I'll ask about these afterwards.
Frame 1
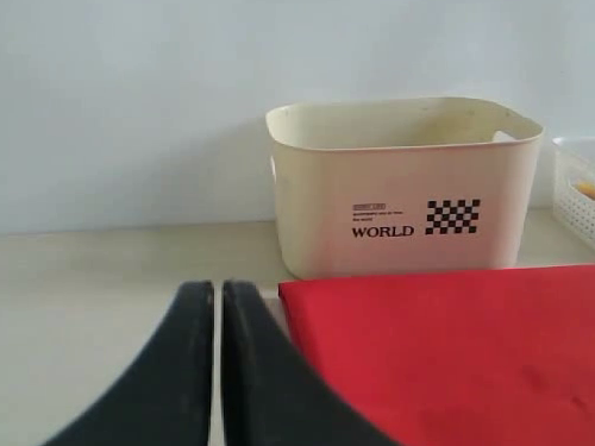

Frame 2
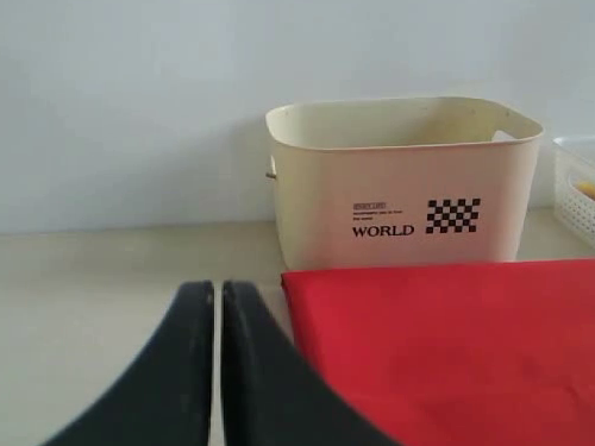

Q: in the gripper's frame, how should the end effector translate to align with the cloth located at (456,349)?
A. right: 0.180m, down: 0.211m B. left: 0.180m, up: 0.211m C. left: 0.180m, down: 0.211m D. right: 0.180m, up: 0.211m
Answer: A. right: 0.180m, down: 0.211m
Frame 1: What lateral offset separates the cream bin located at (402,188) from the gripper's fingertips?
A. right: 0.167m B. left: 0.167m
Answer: A. right: 0.167m
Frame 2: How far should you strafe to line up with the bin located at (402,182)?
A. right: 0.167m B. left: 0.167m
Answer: A. right: 0.167m
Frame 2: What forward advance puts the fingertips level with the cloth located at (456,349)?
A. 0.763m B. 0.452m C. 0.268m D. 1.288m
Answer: C. 0.268m
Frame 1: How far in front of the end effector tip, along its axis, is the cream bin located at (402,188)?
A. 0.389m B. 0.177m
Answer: A. 0.389m
